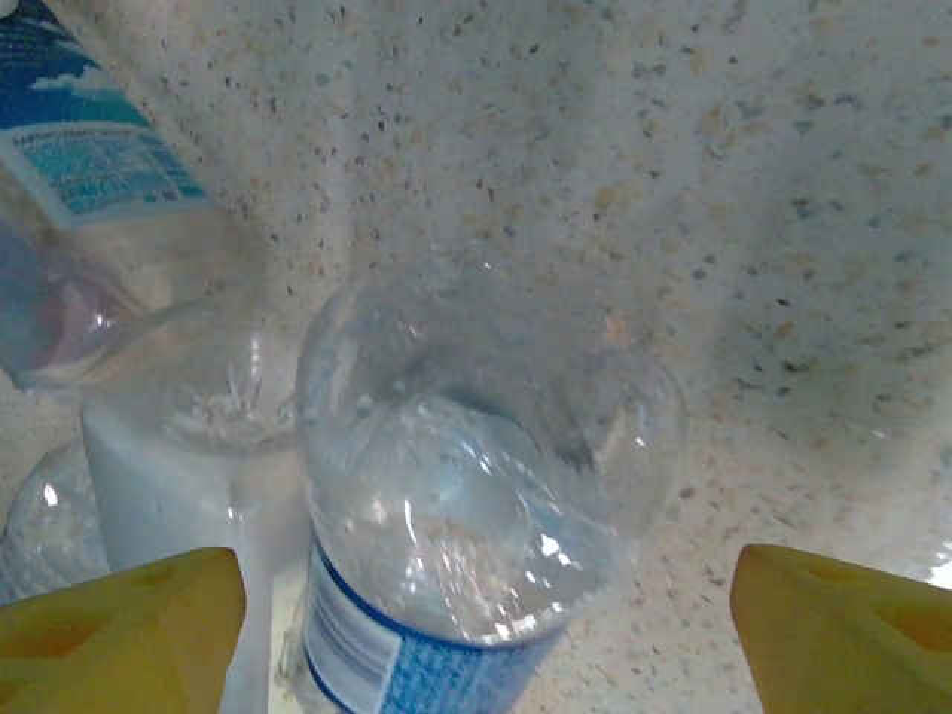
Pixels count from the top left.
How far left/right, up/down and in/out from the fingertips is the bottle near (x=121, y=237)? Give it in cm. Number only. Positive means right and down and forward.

[-8.0, -4.1, 5.7]

